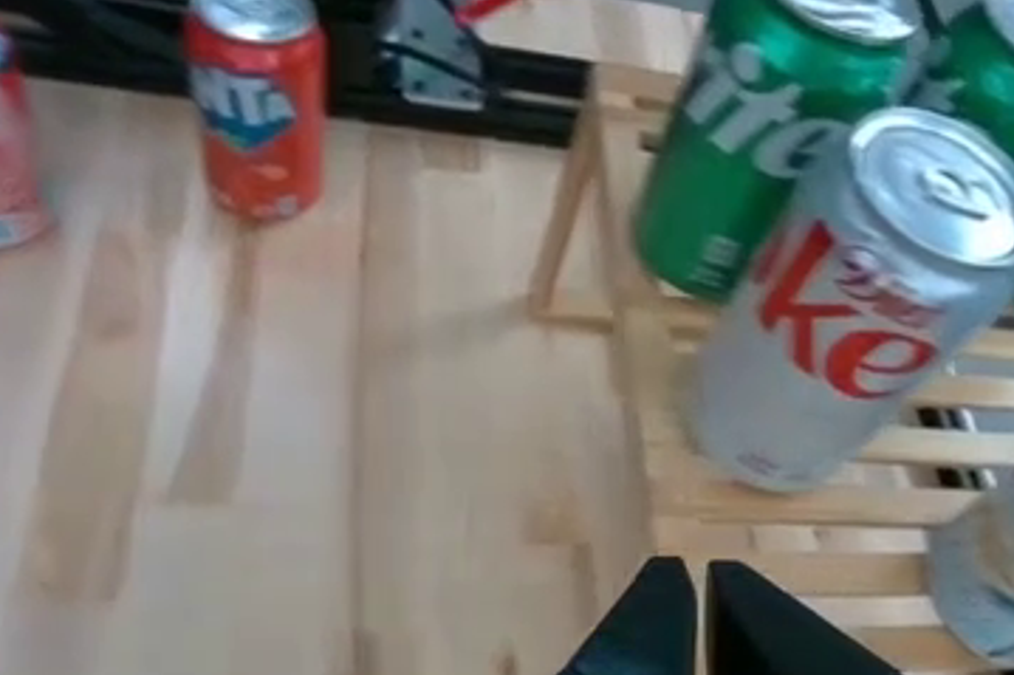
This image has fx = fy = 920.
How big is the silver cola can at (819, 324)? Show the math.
Real size ≈ 12.7 cm
Endpoints: (698, 446), (995, 149)
Apparent size = √((995 − 698)² + (446 − 149)²) = 420 px
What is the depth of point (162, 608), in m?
0.405
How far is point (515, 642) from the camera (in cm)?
44.3
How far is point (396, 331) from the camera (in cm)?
51.7
